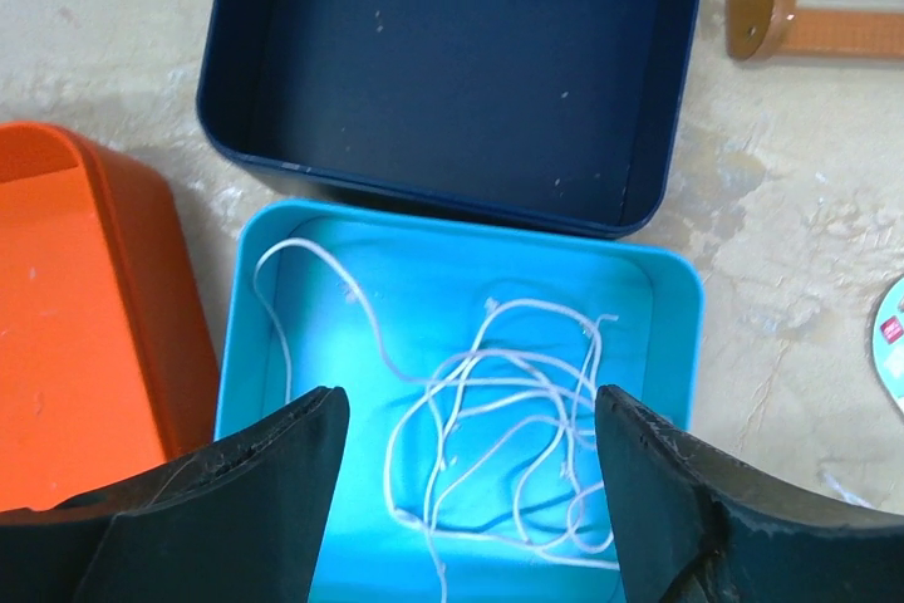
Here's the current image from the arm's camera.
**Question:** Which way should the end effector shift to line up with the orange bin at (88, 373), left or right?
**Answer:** Left

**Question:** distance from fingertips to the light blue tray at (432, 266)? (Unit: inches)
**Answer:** 4.9 in

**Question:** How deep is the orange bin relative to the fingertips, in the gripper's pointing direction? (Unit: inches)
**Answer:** 2.5 in

